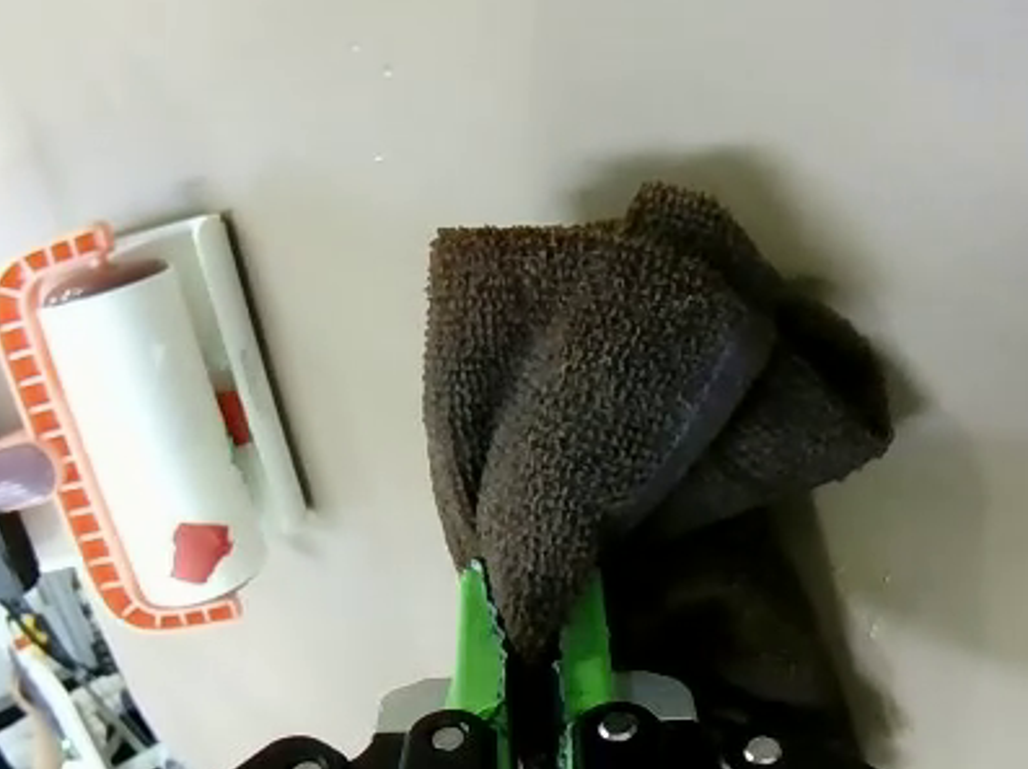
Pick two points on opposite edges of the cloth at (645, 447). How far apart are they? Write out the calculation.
Physical size: about 6.5 cm
Edges: (426, 418), (845, 474)
Size in the image = sqrt((845 - 426)^2 + (474 - 418)^2) = 423 px
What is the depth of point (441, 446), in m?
0.140
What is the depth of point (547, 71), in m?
0.167
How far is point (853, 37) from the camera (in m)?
0.122
